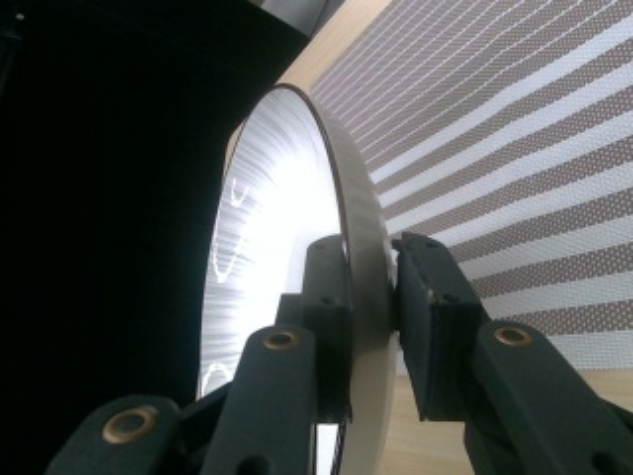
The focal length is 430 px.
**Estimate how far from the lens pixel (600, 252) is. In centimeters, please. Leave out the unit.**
17.7

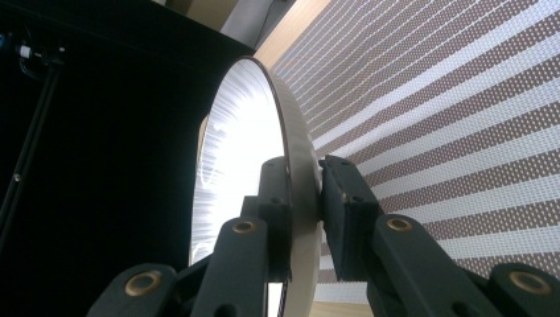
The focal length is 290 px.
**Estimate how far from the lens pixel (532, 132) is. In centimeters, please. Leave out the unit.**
14.5

